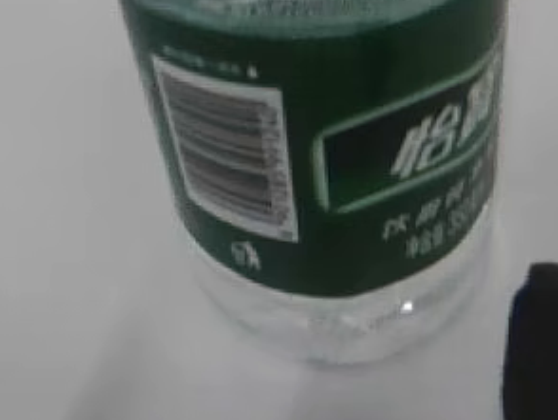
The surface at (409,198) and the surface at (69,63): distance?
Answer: Straight line: 13.2 cm.
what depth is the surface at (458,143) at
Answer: Around 14.0 cm.
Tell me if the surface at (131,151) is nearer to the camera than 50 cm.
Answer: yes
